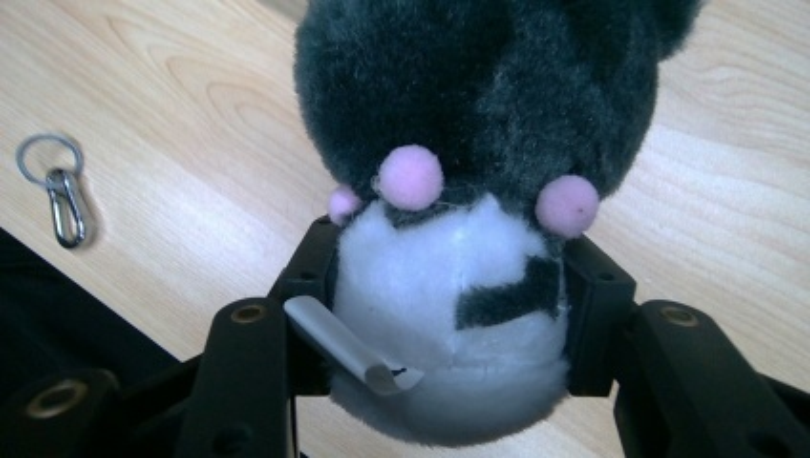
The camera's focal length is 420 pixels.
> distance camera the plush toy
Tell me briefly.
3 inches or so.
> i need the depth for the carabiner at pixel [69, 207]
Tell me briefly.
I'd say 9 inches.
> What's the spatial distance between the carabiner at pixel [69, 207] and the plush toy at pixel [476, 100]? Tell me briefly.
That's roughly 11 inches.
